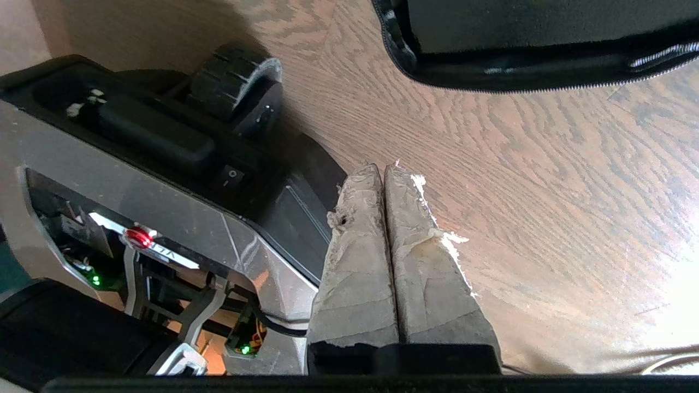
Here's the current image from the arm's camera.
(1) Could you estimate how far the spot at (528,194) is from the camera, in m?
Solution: Looks like 0.477 m.
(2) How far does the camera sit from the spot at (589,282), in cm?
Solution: 55.5 cm.
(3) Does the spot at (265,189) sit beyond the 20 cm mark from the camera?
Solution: Yes.
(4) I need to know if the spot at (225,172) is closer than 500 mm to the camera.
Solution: Yes.
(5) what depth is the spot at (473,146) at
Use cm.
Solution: Depth: 45.4 cm.
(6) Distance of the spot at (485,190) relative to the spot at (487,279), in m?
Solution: Estimated: 0.218 m.
